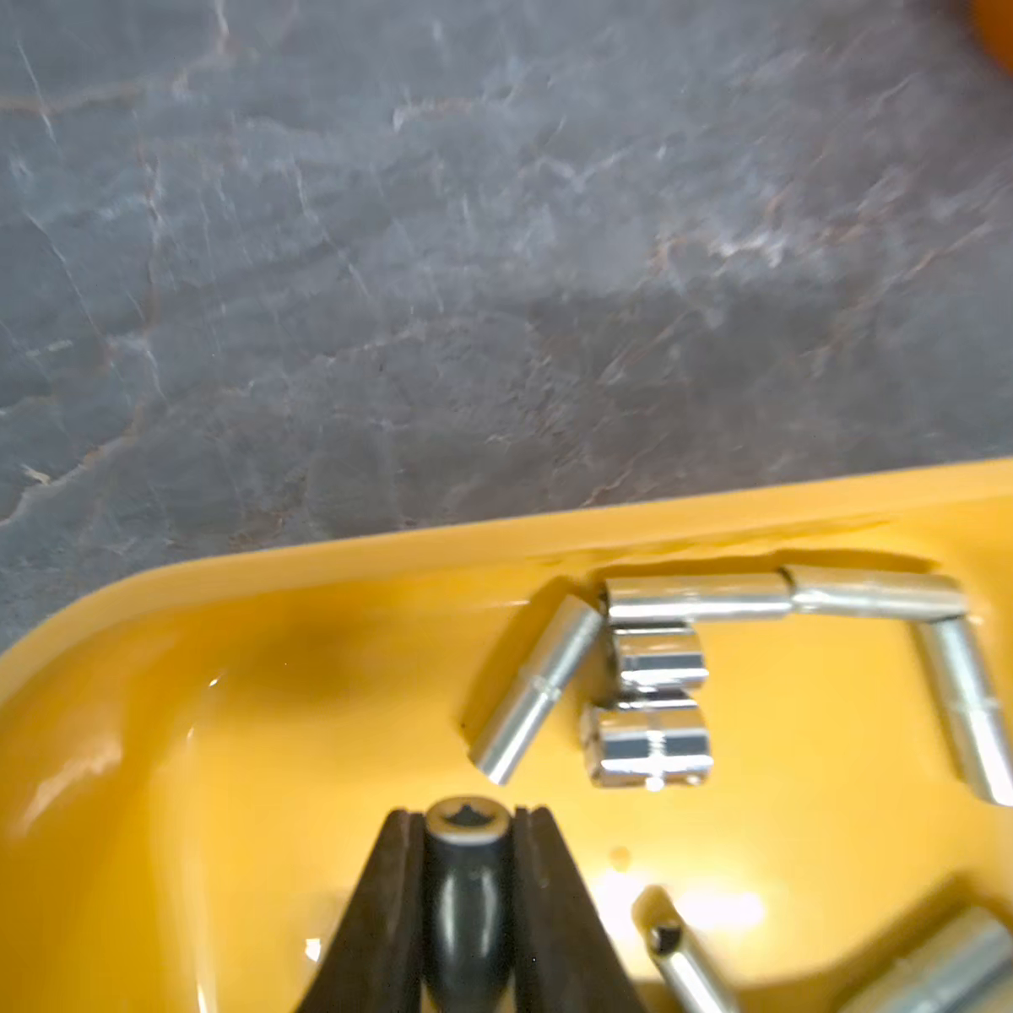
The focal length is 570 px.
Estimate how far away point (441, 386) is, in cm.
15.3
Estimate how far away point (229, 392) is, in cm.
14.9
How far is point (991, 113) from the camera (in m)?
0.168
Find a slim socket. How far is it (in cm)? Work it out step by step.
Position in the image: (564, 645)
Opposite edges: (483, 773), (588, 604)
Span in pixels = sqrt((588 - 483)^2 + (773 - 604)^2) = 199 px
True span: about 4.5 cm
Distance = focal length * true span / span in pixels = 570 * 4.5 / 199 = 12.9 cm
